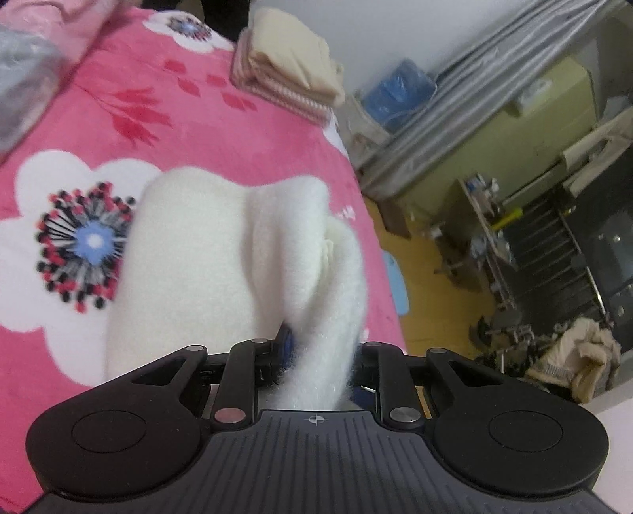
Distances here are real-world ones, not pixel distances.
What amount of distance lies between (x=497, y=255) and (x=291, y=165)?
142.0 cm

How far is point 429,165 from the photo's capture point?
1471 millimetres

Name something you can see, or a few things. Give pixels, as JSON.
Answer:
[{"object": "fluffy white fleece garment", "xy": [221, 252]}]

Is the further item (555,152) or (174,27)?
(555,152)

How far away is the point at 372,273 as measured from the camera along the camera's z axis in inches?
18.00

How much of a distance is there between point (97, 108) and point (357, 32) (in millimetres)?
1384

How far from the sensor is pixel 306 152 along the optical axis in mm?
507

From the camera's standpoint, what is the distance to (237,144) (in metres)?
0.401

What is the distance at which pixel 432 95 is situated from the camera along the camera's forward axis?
50.48 inches

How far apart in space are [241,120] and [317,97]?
0.194m

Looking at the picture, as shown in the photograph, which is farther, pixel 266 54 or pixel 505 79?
pixel 505 79

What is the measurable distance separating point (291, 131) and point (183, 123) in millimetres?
217

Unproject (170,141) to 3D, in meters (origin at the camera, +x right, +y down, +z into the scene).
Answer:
(-0.188, -0.150, 0.323)

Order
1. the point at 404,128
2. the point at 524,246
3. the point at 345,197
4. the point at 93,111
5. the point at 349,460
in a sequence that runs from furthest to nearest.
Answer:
the point at 524,246
the point at 404,128
the point at 345,197
the point at 93,111
the point at 349,460

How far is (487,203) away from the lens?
152.9 cm

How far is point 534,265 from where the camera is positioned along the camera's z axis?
2241 millimetres

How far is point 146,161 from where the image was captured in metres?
0.288

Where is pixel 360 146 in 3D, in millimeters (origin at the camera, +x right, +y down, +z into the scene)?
(243, -631, 1578)
